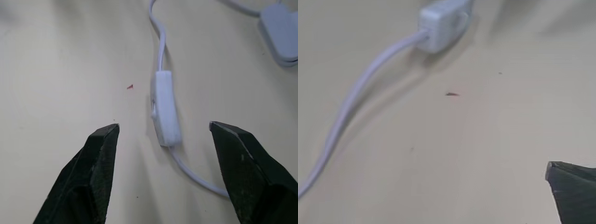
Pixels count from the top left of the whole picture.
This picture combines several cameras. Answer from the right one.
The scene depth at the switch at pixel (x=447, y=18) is 247 millimeters.
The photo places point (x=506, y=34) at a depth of 277 millimeters.
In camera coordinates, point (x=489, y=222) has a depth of 187 millimeters.
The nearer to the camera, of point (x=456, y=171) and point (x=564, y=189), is point (x=564, y=189).
